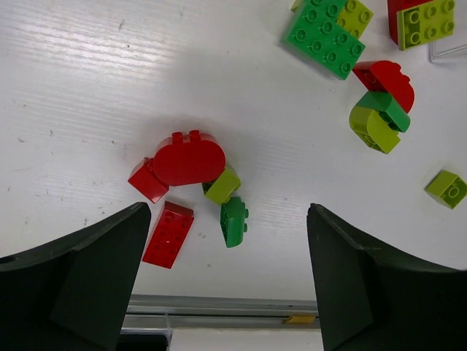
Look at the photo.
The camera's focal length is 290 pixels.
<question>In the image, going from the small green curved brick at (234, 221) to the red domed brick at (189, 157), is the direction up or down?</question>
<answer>up</answer>
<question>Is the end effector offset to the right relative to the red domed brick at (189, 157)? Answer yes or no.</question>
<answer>yes</answer>
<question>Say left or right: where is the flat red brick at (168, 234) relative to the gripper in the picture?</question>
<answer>left</answer>
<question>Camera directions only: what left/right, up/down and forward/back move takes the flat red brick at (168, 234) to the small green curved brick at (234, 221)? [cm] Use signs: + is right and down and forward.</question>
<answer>[6.5, -1.5, -1.6]</answer>
